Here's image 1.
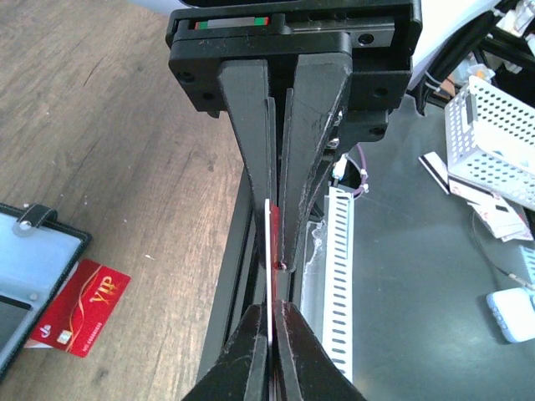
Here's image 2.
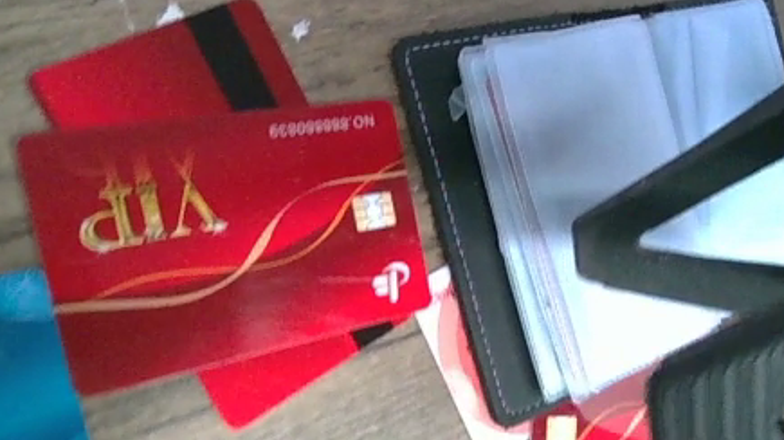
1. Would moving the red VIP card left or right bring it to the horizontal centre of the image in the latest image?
right
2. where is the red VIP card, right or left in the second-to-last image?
left
